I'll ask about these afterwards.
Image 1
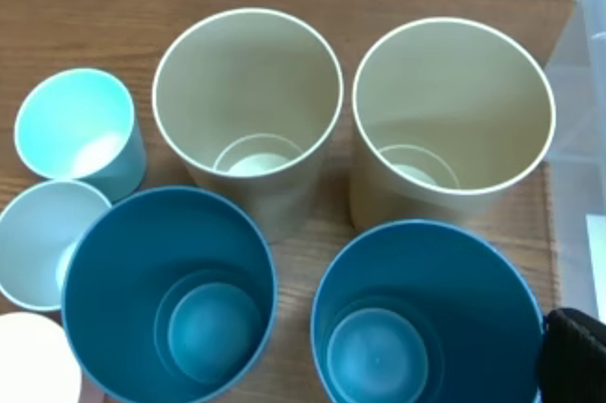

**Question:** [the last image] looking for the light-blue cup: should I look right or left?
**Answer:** right

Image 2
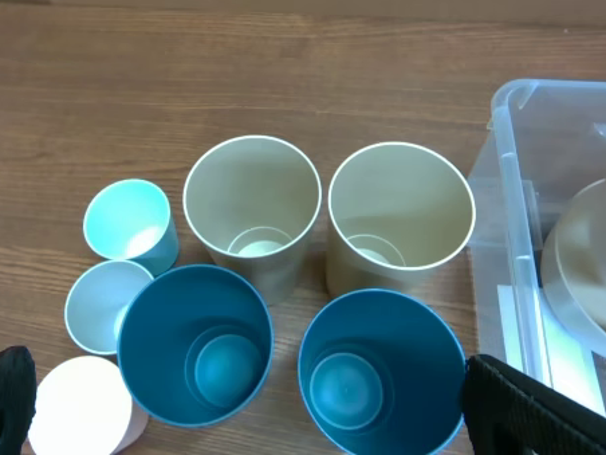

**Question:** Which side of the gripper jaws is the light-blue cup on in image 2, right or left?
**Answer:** left

